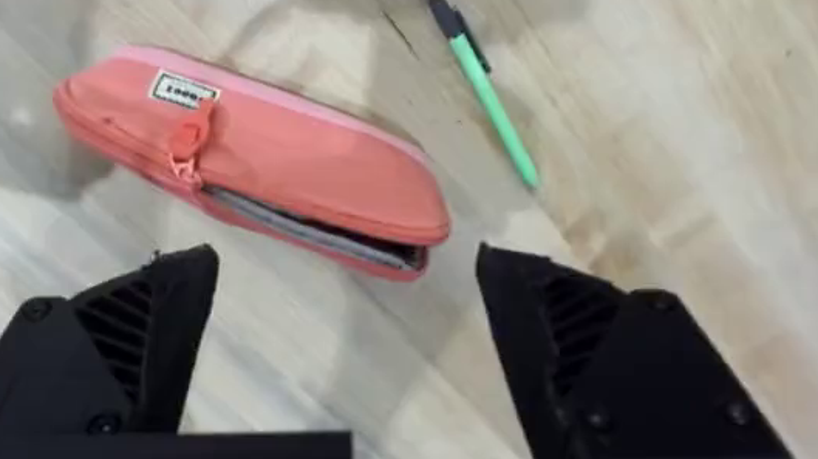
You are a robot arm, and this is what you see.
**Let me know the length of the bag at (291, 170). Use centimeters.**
Approx. 22.6 cm.

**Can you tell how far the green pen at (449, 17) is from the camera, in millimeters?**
Approx. 340 mm.

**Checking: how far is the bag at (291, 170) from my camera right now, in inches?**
Approx. 12.0 in.

